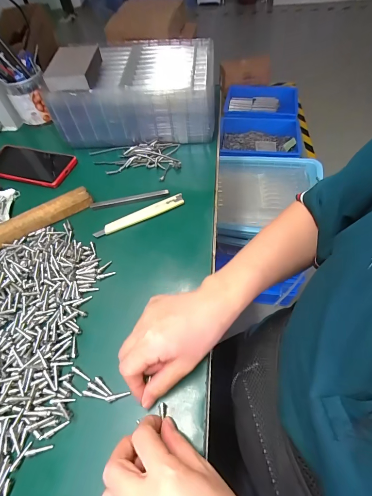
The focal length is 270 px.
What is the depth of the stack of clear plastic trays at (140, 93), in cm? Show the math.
Opposite edges: (45, 98), (214, 90)
Physical size parallel to the image plane ~ 31.7 cm
Apparent size = sqrt((214 - 45)**2 + (98 - 90)**2) = 169 px
Depth = focal length * physical size / apparent size = 270 * 31.7 / 169 = 50.6 cm
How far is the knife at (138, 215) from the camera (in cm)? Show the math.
Opposite edges: (93, 236), (182, 198)
Physical size parallel to the image plane ~ 14.6 cm
Apparent size = sqrt((182 - 93)**2 + (236 - 198)**2) = 97 px
Depth = focal length * physical size / apparent size = 270 * 14.6 / 97 = 40.6 cm
